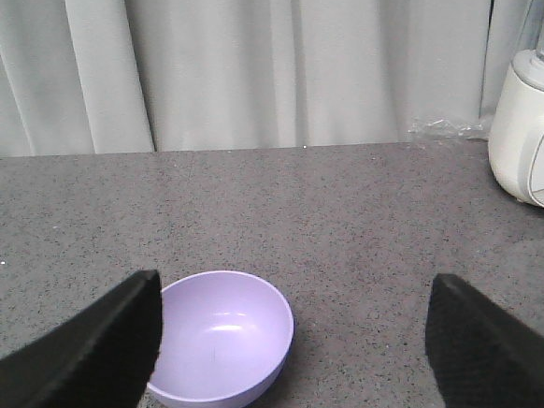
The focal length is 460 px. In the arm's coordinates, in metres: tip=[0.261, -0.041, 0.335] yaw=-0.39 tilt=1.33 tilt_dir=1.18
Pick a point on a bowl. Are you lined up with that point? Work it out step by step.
Bowl: pixel (227, 335)
Spot straight below the gripper: below the picture
Error right in the picture ~ -0.058 m
Error up in the picture ~ 0.198 m
Picture right, in the arm's axes = (cos(yaw), sin(yaw)) = (cos(-0.39), sin(-0.39)) = (0.925, -0.380)
Picture up, in the arm's axes = (-sin(yaw), cos(yaw)) = (0.380, 0.925)
Move = error right * picture right + error up * picture up = -0.058 * (0.925, -0.380) + 0.198 * (0.380, 0.925) = (0.022, 0.205) m
Goal = tip + move = (0.261, -0.041) + (0.022, 0.205) = (0.283, 0.164) m
Distance to move = sqrt(0.022**2 + 0.205**2) = 0.206 m
Lined up (within 0.02 m)? 0.206 >= 0.02, so no
